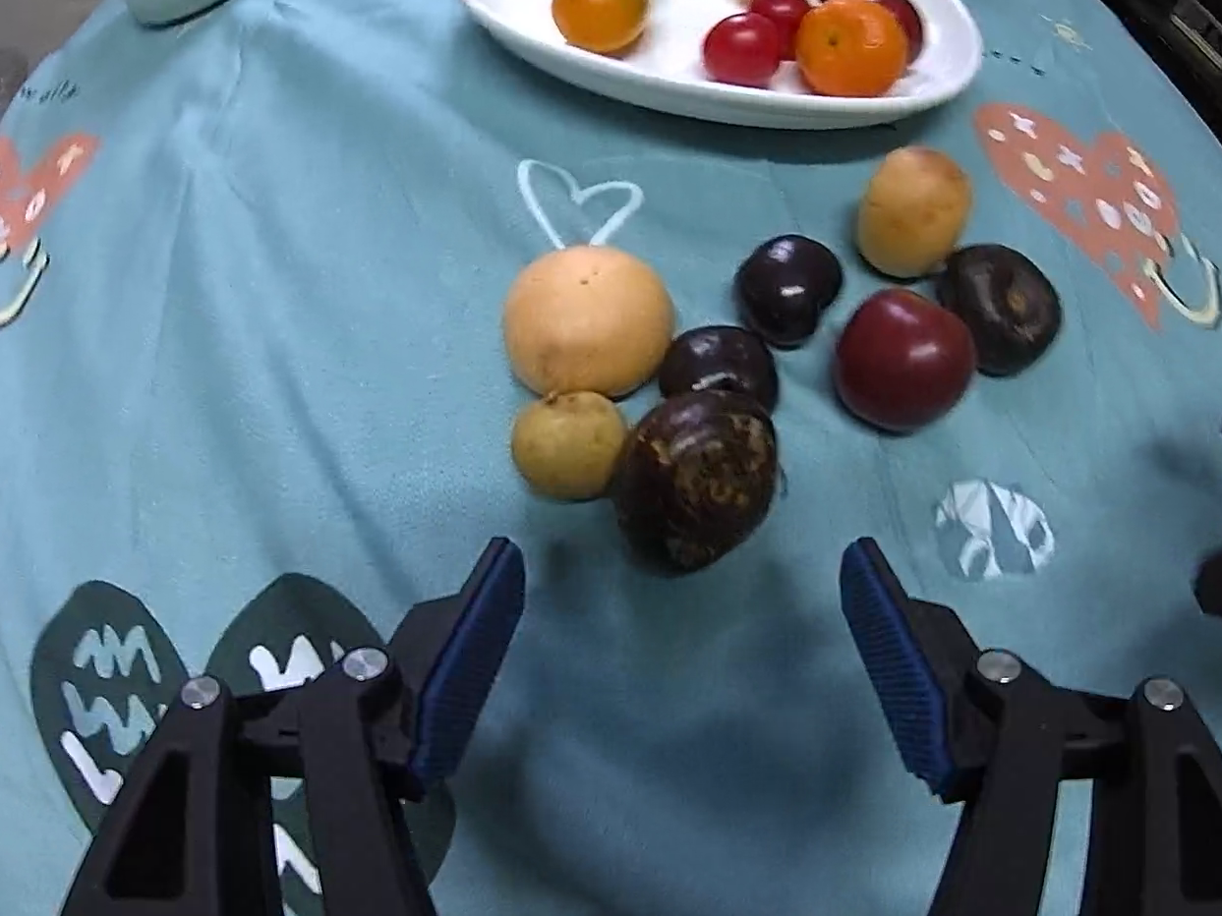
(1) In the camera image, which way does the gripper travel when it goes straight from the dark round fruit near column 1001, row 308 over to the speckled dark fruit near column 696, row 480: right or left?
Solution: left
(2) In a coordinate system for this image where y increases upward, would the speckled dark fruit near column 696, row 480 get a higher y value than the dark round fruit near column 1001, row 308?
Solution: no
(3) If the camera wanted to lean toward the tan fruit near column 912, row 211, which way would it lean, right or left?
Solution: right
